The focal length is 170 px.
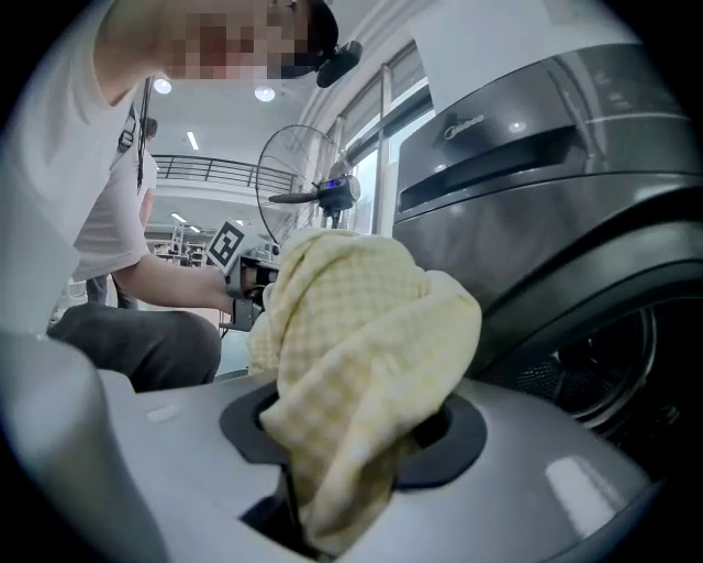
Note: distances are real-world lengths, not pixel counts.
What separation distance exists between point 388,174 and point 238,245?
202.6cm

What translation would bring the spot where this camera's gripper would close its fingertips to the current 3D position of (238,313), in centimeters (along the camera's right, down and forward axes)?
(-14.8, -1.5, 9.3)

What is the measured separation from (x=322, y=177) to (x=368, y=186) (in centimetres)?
143.1

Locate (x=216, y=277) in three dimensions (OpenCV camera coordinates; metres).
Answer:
(-0.207, -0.013, 0.212)

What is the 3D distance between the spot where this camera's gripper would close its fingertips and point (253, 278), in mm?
168

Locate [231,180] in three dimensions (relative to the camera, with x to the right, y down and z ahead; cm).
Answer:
(-329.4, -286.9, 346.6)

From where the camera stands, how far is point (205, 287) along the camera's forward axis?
209 mm

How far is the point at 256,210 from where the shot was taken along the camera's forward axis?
429.6cm

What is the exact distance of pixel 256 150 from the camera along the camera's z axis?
3.692 meters

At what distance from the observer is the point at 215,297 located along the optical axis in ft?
0.709

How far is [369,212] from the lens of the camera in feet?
6.354

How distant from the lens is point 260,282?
0.207m

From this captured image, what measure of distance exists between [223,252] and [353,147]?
287.8 centimetres

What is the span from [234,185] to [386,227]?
4480 mm

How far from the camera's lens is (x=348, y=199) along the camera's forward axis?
0.722 meters

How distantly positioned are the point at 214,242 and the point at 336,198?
0.644m

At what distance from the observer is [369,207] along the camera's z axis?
1.942 meters

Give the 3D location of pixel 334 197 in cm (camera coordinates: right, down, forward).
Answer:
(-8.3, -41.6, 71.7)

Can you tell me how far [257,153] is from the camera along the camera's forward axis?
3754 millimetres

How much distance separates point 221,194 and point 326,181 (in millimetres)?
4664
